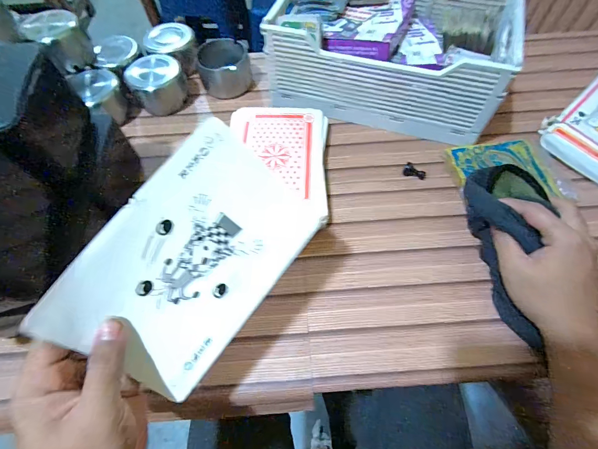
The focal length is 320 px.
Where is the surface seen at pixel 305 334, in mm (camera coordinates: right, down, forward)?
(7, 114, 326)

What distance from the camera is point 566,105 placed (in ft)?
1.491

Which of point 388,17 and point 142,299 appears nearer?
point 142,299

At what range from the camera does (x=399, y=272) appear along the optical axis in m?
0.362

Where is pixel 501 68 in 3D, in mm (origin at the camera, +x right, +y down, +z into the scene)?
(224, -173, 350)

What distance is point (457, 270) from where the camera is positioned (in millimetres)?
359

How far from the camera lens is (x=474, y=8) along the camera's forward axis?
0.454 m

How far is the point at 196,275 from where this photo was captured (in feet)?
0.808

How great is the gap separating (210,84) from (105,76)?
0.147 metres

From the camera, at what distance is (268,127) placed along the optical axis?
1.432 ft

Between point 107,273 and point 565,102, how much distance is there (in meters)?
0.612

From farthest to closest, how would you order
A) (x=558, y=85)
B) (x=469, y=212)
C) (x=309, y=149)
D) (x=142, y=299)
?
(x=558, y=85) > (x=309, y=149) > (x=469, y=212) > (x=142, y=299)

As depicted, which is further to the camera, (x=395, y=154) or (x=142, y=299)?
(x=395, y=154)

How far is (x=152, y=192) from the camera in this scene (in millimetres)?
226

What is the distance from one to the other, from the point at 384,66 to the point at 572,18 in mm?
576

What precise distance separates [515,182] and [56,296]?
44.6cm

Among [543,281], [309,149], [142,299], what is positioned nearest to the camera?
[142,299]

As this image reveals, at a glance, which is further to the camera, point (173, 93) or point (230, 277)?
point (173, 93)

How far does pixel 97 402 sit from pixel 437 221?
376mm

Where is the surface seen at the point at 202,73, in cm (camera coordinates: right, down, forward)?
(-15.1, -23.8, 49.5)

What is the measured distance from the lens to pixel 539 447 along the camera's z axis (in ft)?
0.980

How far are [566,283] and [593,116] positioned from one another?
0.997 ft

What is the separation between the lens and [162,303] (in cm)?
23.8
